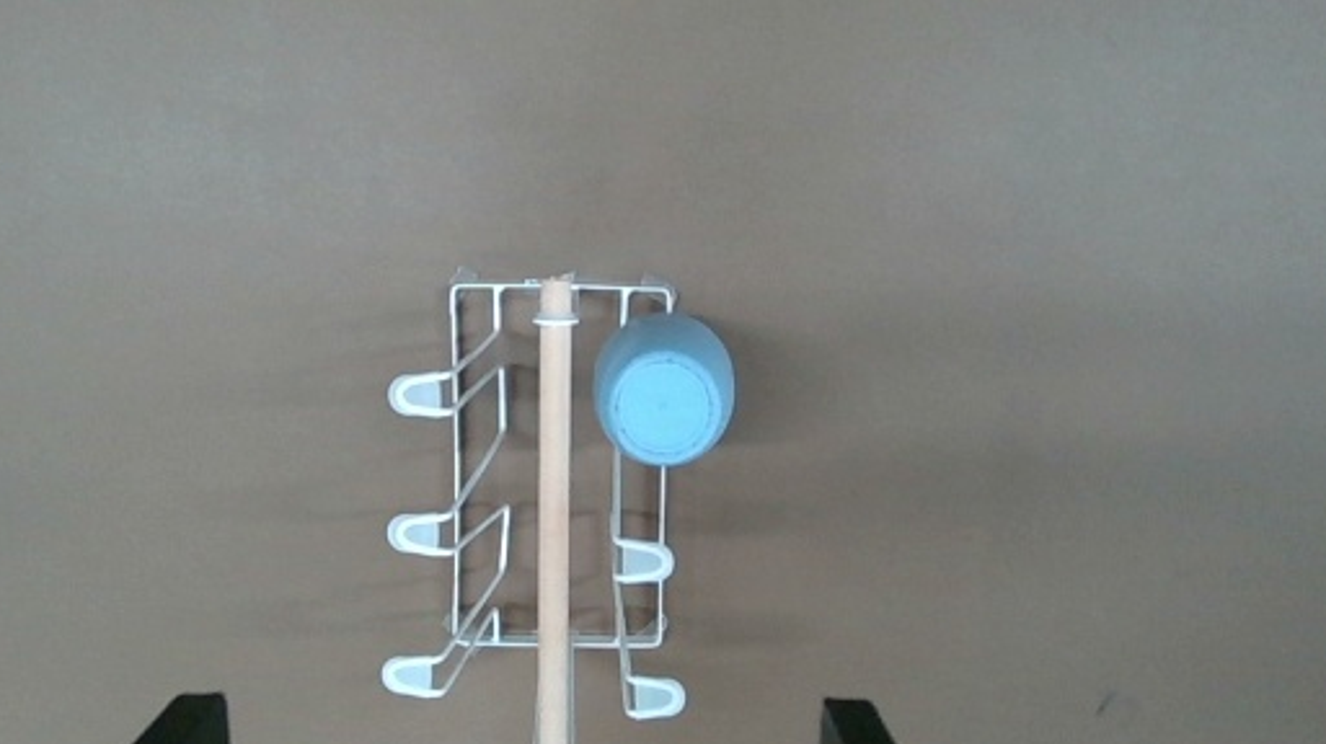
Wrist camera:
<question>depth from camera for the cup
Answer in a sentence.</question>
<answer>The distance from the camera to the cup comes out to 45.5 centimetres.</answer>
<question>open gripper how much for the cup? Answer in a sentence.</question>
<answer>Measured across, the cup comes to 6.4 centimetres.</answer>
